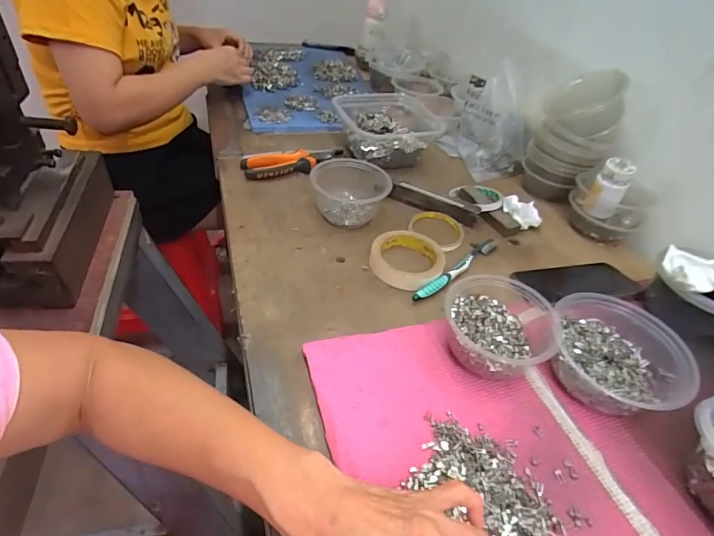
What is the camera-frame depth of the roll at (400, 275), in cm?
55.6
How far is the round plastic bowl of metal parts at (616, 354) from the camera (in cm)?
43.0
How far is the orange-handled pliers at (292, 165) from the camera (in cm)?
70.2
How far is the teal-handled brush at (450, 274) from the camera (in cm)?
56.5
